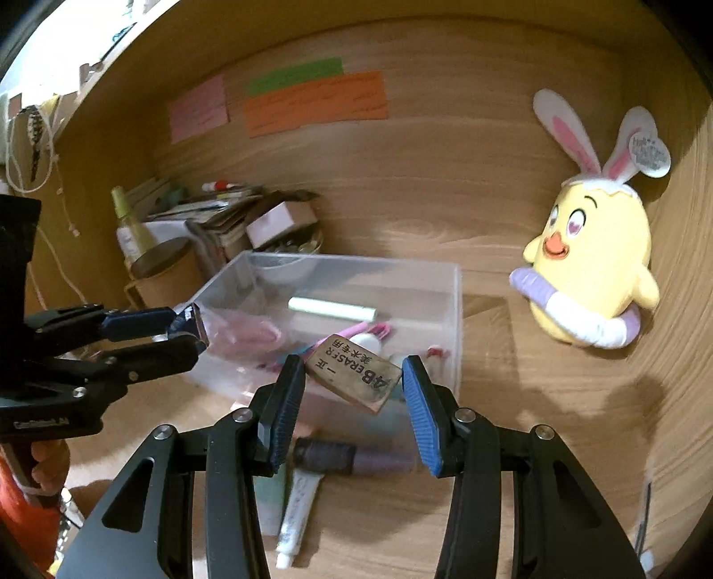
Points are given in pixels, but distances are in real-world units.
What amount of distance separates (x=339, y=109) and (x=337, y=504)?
1.330ft

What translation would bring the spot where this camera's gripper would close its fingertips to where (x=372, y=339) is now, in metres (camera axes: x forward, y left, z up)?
(0.087, -0.015, 0.002)

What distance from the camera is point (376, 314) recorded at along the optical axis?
315mm

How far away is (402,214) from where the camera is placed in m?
0.35

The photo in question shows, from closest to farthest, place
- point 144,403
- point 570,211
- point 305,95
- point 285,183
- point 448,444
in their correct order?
point 448,444 → point 570,211 → point 144,403 → point 305,95 → point 285,183

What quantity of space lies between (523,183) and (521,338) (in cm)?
18.7

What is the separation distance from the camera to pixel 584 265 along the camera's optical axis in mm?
174

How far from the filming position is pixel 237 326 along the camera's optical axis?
0.21 meters

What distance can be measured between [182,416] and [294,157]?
35.2 centimetres

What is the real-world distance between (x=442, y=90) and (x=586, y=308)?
0.27 metres

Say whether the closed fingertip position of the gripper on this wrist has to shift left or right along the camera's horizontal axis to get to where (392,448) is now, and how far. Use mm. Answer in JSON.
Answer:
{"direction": "right", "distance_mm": 29}

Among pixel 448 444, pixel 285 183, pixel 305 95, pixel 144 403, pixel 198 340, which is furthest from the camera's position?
pixel 285 183

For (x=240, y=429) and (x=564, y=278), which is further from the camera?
(x=564, y=278)

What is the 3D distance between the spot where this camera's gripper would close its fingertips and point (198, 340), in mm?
88

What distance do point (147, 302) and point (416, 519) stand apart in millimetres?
367

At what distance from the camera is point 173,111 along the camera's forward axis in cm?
32.9

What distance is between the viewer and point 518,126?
0.23m

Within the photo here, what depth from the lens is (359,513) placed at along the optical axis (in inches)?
5.91

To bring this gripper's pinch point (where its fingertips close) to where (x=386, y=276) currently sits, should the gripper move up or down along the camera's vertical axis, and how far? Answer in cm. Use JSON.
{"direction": "up", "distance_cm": 5.7}

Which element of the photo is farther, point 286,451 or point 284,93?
point 284,93

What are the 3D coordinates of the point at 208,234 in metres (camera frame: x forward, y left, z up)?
(0.322, 0.189, 0.082)

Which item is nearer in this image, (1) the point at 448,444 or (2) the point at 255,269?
(1) the point at 448,444

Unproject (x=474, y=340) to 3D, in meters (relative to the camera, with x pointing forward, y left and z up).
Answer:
(0.268, -0.129, -0.046)

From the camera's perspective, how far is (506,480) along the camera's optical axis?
0.14 metres

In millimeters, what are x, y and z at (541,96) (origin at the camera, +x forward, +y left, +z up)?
(186, -207, 219)

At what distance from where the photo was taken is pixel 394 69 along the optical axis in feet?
0.78

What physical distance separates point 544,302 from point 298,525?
0.855 ft
